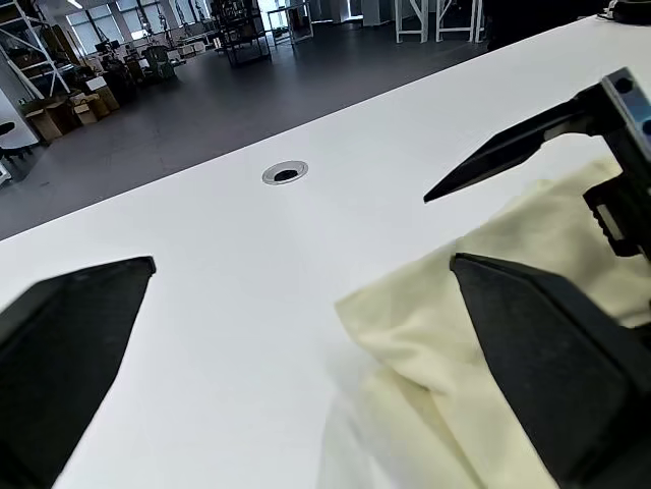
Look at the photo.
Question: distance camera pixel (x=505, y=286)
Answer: 73 millimetres.

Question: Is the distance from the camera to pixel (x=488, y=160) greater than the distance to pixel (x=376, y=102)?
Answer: No.

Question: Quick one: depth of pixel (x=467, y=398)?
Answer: 156 millimetres.

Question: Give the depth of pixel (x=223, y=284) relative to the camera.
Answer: 273 millimetres.

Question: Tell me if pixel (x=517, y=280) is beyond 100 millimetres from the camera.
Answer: No.

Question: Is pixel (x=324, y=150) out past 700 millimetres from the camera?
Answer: No.

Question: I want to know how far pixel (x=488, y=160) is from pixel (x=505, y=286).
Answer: 133 millimetres.

